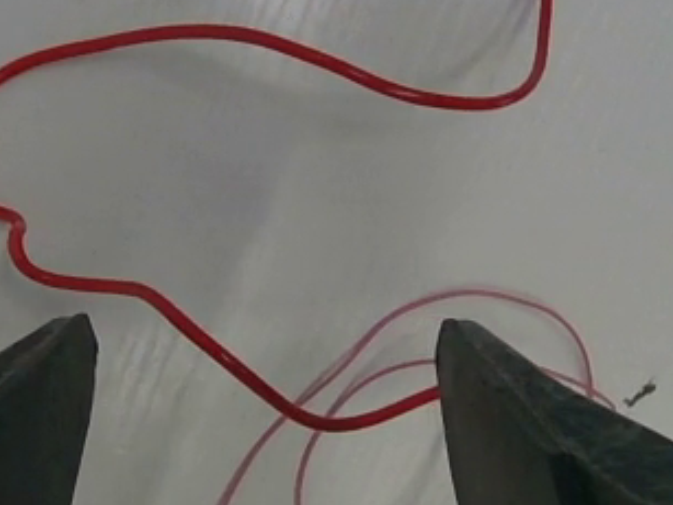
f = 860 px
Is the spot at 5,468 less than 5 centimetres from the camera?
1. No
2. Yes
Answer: 1
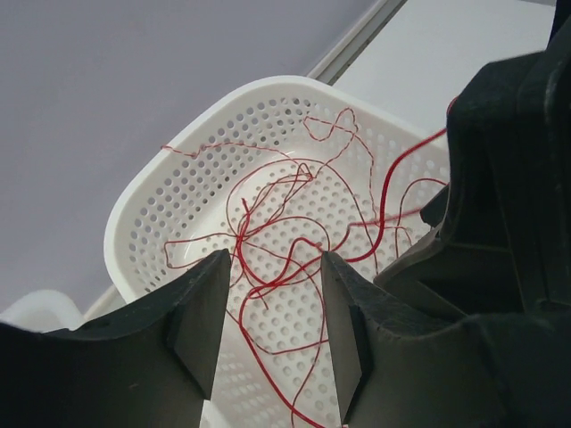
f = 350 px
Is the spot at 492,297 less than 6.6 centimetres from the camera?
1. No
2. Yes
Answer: 1
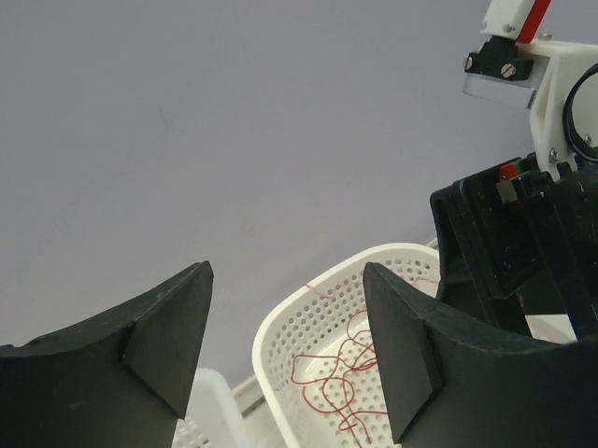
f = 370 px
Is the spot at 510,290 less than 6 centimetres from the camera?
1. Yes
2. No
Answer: 2
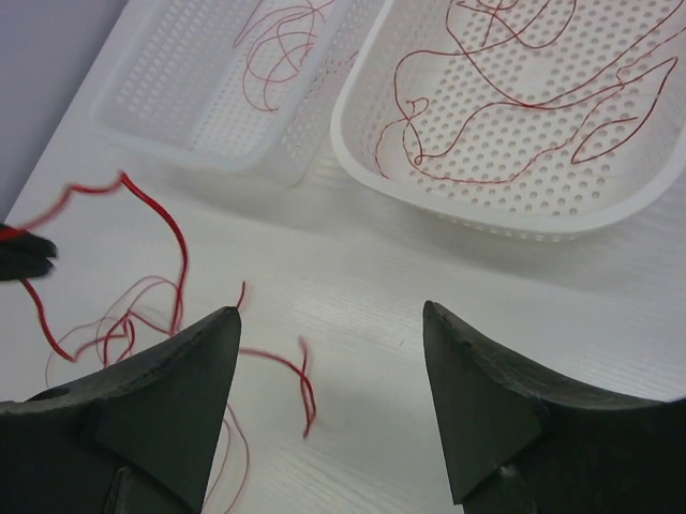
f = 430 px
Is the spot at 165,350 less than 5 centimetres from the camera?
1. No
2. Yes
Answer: 1
